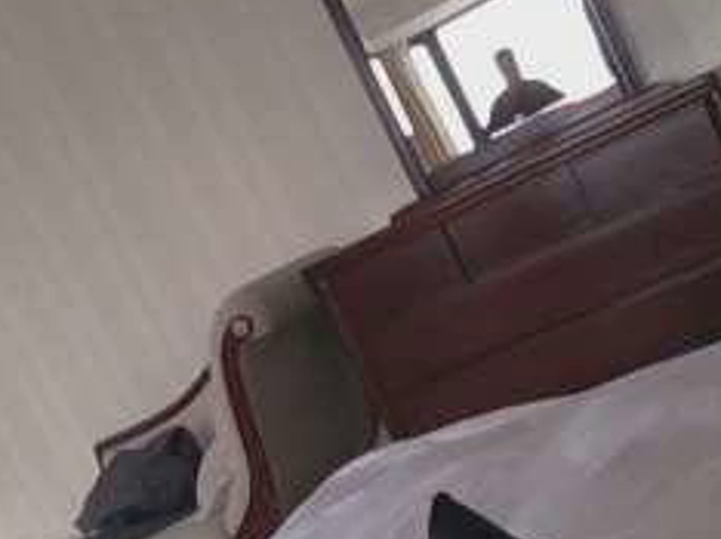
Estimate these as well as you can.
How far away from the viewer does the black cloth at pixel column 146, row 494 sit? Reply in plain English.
From the viewpoint of this photo, the black cloth at pixel column 146, row 494 is 331.8 cm away.

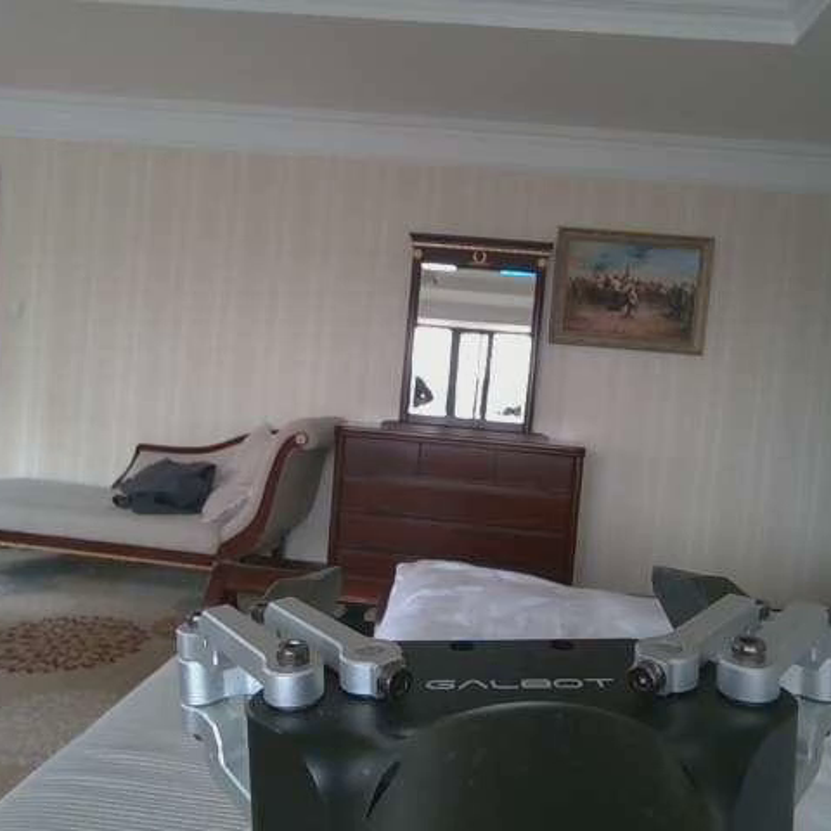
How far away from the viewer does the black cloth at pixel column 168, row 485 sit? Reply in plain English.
From the viewpoint of this photo, the black cloth at pixel column 168, row 485 is 311.7 cm away.

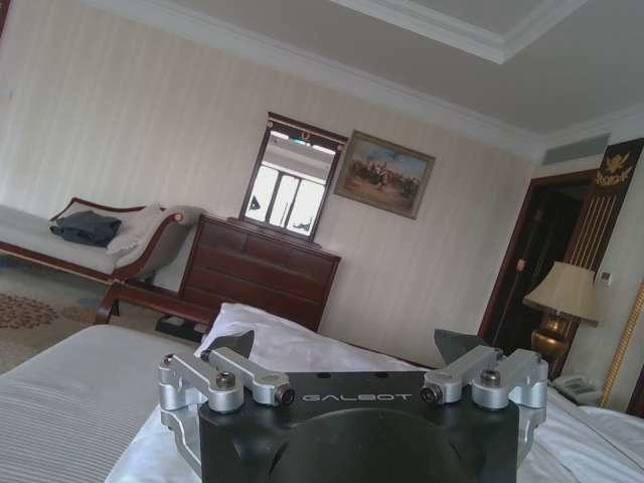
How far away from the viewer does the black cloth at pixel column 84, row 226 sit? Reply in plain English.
From the viewpoint of this photo, the black cloth at pixel column 84, row 226 is 291.6 cm away.

